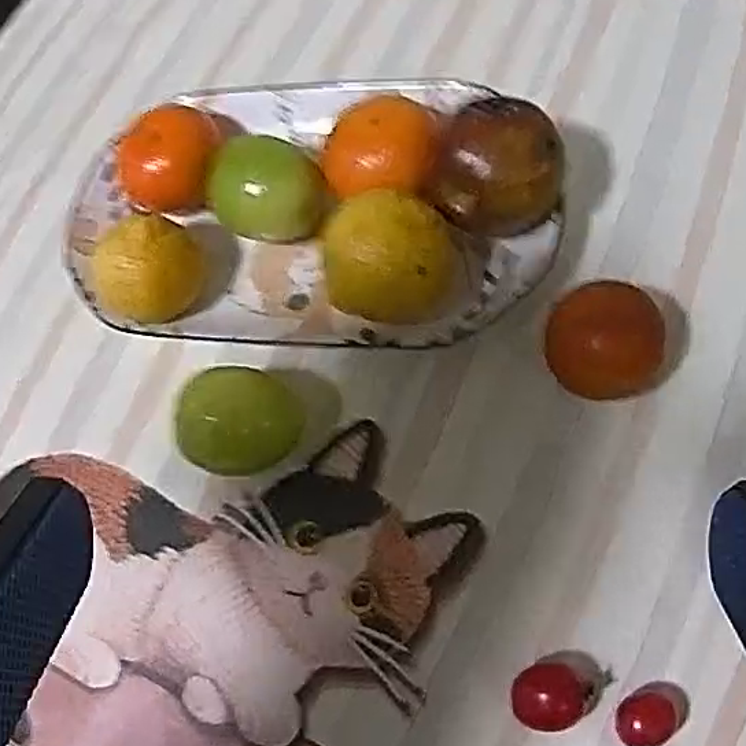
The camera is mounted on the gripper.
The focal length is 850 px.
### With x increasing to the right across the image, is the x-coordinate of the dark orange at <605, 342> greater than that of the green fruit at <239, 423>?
yes

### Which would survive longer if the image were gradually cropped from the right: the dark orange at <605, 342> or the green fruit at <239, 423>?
the green fruit

